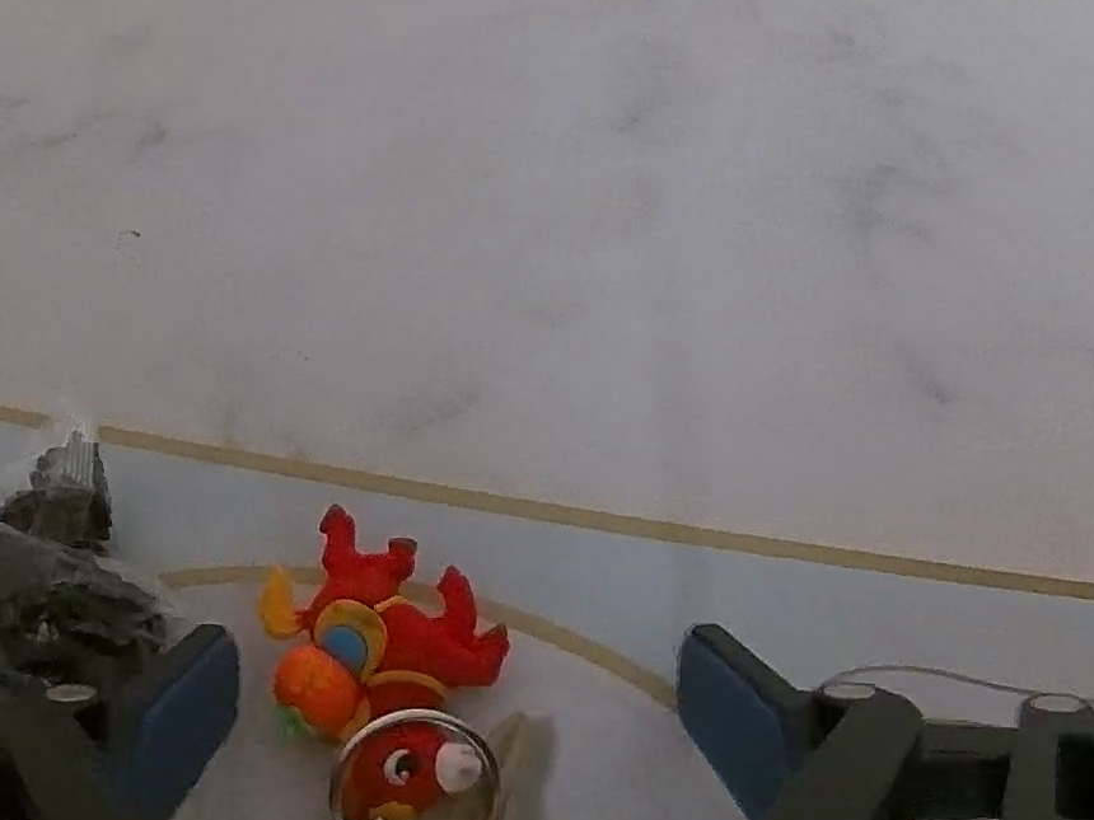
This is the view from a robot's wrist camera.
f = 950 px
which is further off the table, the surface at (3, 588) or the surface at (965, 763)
the surface at (965, 763)
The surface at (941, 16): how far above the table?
0 cm
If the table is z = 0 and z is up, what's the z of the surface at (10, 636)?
3 cm
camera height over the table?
17 cm
